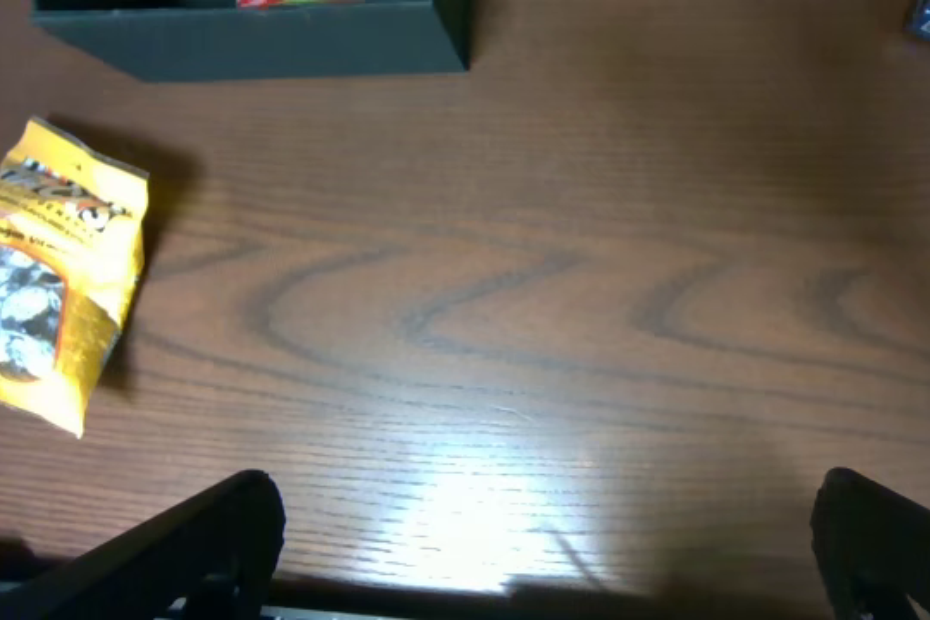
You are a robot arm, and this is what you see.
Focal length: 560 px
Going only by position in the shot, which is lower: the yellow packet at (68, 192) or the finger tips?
In the shot, the finger tips appear lower than the yellow packet at (68, 192).
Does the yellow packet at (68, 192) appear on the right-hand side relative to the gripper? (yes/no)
no
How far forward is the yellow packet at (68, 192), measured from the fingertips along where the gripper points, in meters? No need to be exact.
0.24 meters more.
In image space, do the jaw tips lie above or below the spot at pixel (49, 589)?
The jaw tips appear above the spot at pixel (49, 589) in the photo.
